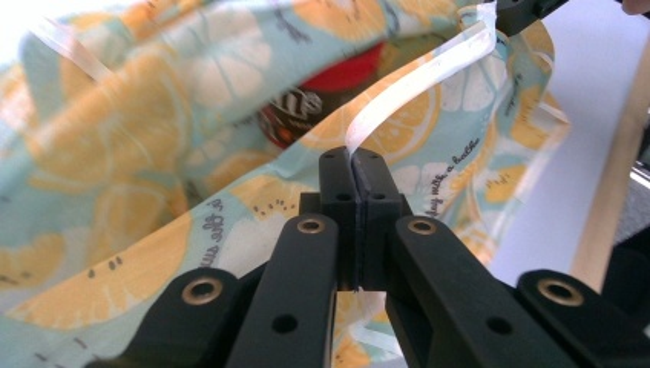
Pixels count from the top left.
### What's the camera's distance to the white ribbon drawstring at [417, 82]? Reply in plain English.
The camera's distance to the white ribbon drawstring at [417, 82] comes out to 10.1 cm.

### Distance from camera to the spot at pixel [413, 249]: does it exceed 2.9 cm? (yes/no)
Yes.

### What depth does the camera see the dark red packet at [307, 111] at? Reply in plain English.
Relative to the camera, the dark red packet at [307, 111] sits at a depth of 16.4 cm.

